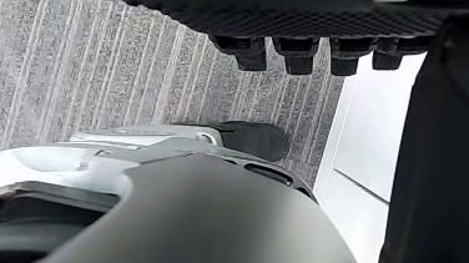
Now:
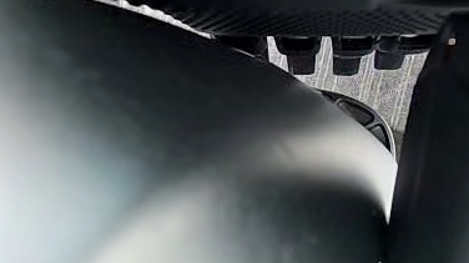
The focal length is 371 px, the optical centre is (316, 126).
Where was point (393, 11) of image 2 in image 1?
on the gripper
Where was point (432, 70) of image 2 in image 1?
on the gripper
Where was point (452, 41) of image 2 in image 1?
on the gripper
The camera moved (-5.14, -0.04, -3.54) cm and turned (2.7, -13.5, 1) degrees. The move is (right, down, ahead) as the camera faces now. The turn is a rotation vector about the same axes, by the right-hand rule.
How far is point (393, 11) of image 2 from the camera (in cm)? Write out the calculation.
In image 1: it moves with the camera, so can't triangulate
Estimated depth ~ 6.9 cm
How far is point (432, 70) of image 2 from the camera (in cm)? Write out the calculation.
In image 1: it moves with the camera, so can't triangulate
Estimated depth ~ 6.4 cm
